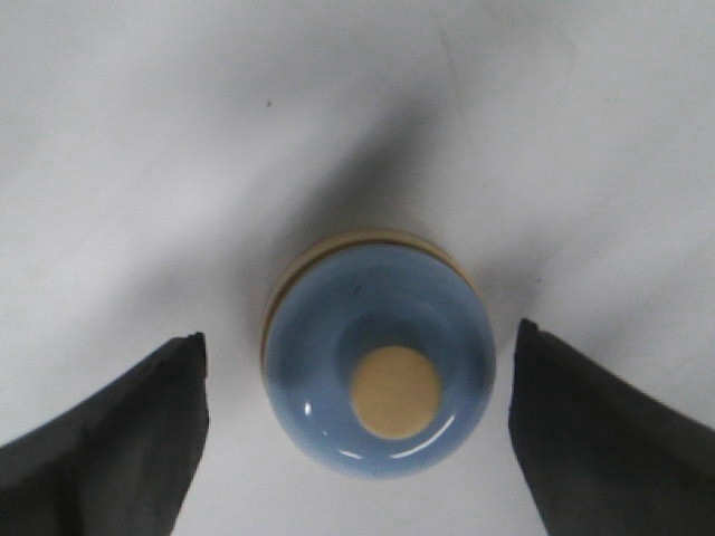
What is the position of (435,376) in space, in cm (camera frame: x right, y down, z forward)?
(1.6, 2.9, 11.8)

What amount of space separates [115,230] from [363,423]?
0.278ft

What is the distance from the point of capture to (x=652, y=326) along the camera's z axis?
164 millimetres

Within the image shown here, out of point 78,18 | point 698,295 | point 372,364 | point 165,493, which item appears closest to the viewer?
point 165,493

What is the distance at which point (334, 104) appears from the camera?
0.485 ft

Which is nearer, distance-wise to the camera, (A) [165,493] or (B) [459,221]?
(A) [165,493]

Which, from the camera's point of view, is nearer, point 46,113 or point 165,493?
point 165,493

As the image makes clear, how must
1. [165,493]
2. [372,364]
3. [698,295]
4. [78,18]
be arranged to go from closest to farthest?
[165,493]
[372,364]
[78,18]
[698,295]

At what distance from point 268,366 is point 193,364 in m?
0.030

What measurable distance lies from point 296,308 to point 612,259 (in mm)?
93

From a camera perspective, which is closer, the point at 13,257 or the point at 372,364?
the point at 372,364

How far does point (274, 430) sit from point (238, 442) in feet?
0.036

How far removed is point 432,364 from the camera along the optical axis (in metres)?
0.119

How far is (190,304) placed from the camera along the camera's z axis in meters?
0.153

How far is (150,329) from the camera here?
154 mm

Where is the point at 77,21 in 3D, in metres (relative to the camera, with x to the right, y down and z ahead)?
(-0.072, -0.056, 0.141)

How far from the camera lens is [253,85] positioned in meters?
0.146

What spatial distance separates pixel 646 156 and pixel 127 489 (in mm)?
150

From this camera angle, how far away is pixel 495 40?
0.149 metres

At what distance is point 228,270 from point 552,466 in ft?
0.310

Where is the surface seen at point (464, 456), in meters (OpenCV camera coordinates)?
(0.032, 0.064, 0.165)

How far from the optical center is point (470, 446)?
0.542ft

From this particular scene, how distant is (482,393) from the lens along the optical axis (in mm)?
127
